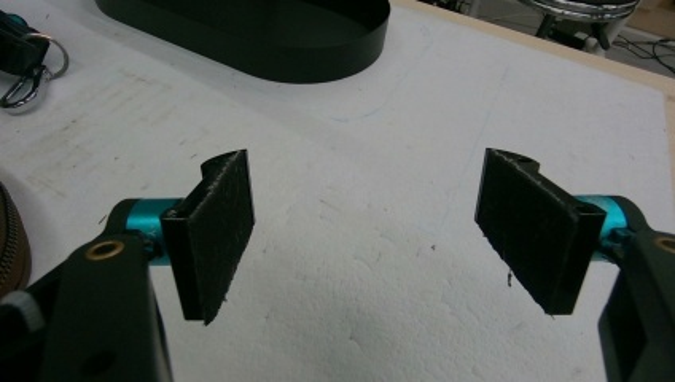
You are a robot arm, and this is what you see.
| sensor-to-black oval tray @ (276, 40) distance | 30.1 centimeters. |
